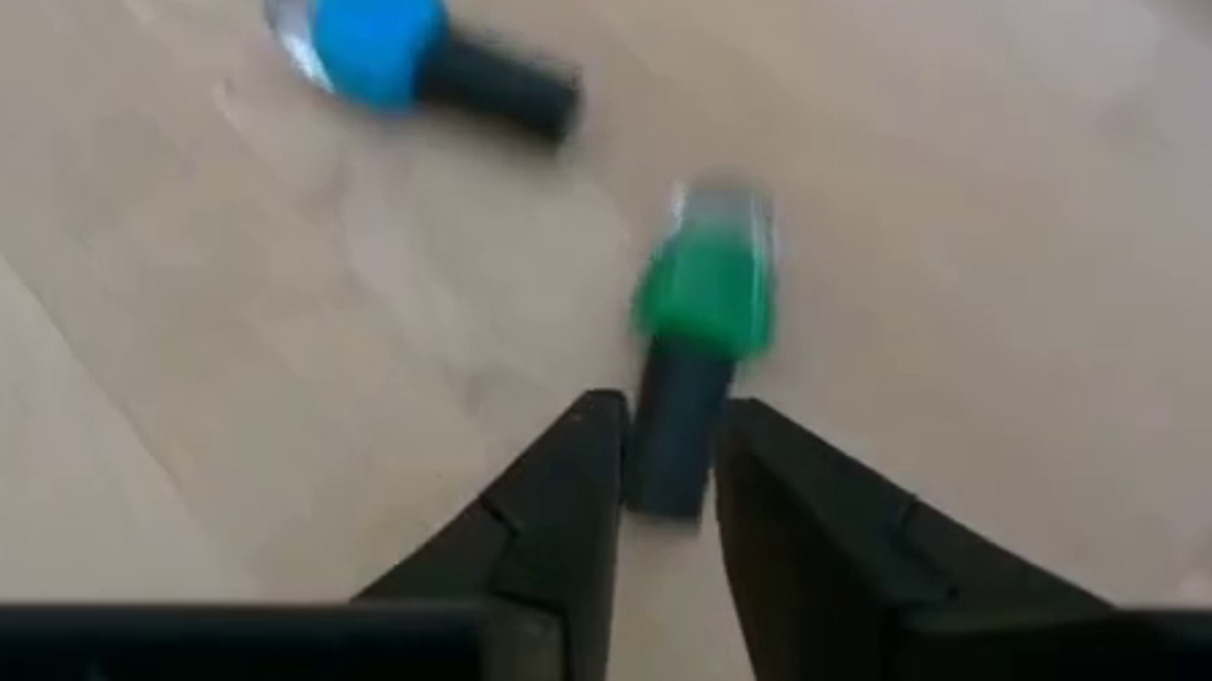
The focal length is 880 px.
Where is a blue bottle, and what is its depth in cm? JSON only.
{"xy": [370, 36], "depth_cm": 16.7}
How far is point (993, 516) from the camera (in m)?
0.161
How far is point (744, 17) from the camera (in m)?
0.194
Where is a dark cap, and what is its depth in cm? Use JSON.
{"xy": [483, 80], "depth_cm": 16.7}
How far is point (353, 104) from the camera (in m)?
0.180
